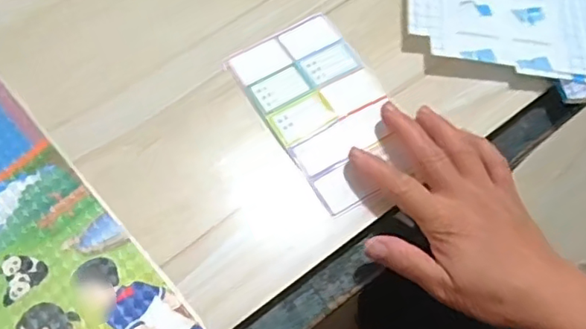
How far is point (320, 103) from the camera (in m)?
0.413
